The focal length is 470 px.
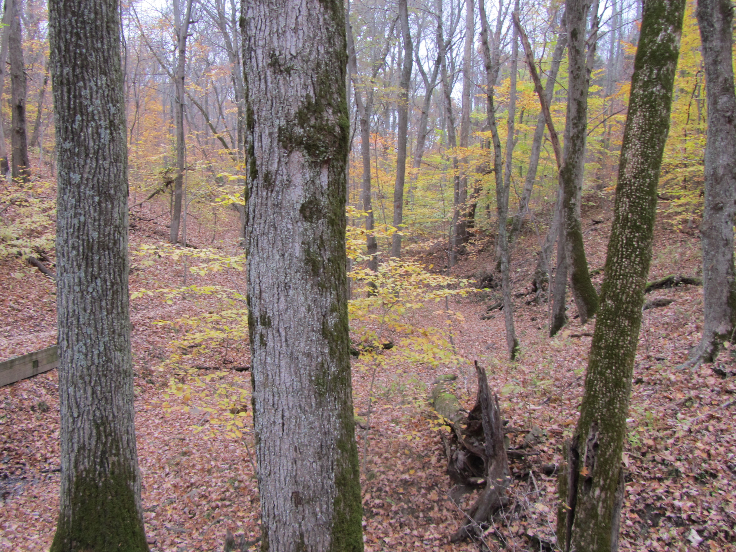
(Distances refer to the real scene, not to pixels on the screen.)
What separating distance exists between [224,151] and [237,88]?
326 cm

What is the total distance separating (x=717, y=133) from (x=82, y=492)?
896 centimetres

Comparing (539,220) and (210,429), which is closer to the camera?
(210,429)

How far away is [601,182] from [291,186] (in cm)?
2172

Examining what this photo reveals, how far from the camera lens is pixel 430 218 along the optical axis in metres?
21.5

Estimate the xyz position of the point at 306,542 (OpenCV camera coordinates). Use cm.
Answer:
(-33, 142, 248)

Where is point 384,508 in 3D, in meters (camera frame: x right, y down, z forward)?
(0.20, 2.93, 5.92)

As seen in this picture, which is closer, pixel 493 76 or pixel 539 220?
pixel 493 76

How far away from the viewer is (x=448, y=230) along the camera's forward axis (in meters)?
22.9

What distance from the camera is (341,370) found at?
8.38 ft

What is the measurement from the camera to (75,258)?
344cm

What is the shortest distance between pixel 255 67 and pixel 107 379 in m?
2.64

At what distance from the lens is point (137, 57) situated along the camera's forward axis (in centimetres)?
2427

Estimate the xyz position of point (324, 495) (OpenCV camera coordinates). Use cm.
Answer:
(-24, 117, 249)

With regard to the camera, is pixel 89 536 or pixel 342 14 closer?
pixel 342 14

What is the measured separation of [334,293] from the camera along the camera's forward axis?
254 centimetres

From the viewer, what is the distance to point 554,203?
18.2m

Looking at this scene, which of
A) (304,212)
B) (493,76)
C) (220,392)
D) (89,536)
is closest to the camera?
(304,212)

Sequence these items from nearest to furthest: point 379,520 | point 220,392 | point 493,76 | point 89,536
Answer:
point 89,536 < point 379,520 < point 220,392 < point 493,76

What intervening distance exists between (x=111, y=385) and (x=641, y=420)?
20.1 ft

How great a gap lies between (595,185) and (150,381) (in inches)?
766

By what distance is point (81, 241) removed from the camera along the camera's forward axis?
3454 millimetres

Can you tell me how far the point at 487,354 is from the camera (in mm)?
11566
